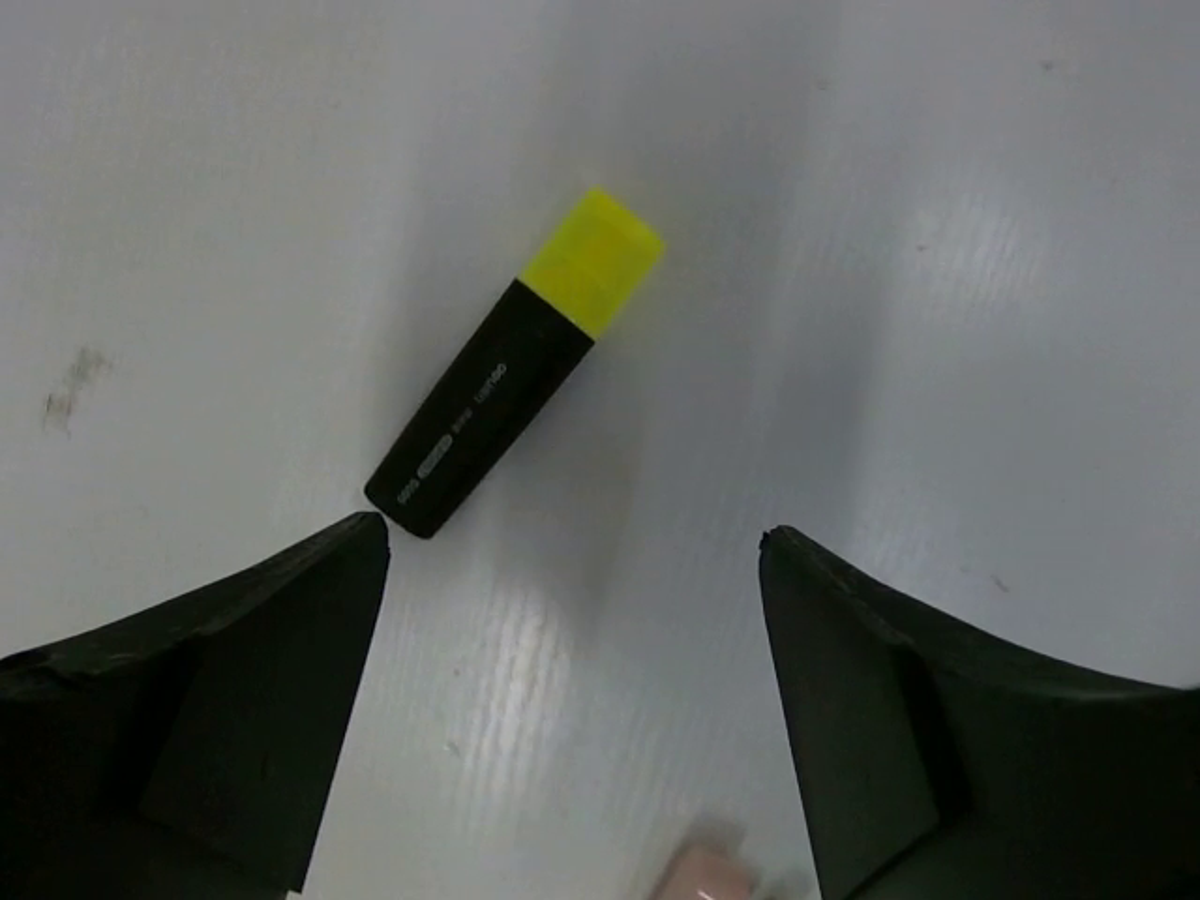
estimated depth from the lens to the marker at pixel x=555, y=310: 19 cm
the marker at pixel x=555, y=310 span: 10 cm
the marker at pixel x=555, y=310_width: 3 cm
